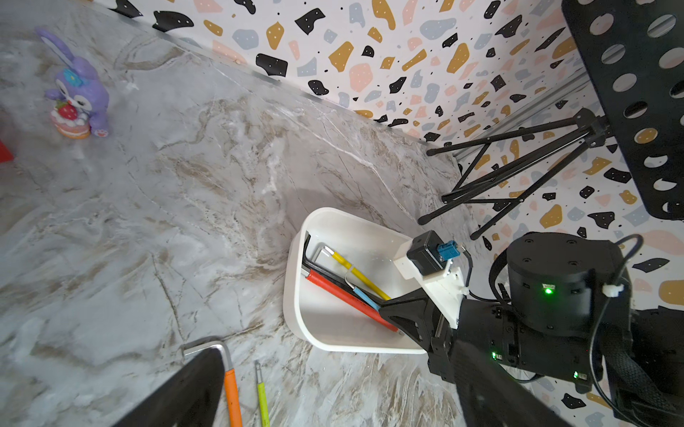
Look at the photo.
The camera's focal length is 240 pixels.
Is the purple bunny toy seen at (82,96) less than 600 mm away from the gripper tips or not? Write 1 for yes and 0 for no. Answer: 1
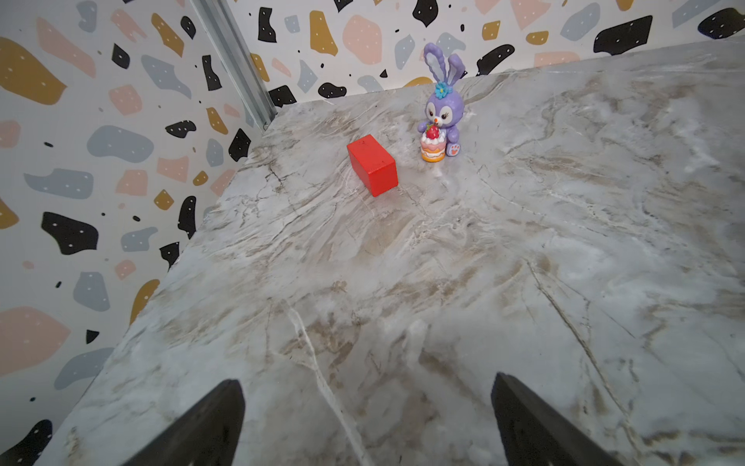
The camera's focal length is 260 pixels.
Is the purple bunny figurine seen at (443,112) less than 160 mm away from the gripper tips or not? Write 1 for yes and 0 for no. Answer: 0
